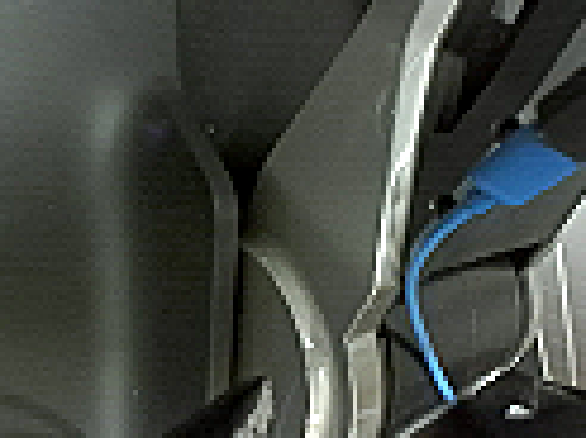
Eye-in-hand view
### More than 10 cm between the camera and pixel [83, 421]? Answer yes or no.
Yes.

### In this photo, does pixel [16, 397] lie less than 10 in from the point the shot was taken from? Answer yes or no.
Yes.

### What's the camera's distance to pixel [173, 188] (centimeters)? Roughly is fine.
Approximately 18 cm.

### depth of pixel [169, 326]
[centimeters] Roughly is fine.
Approximately 18 cm.

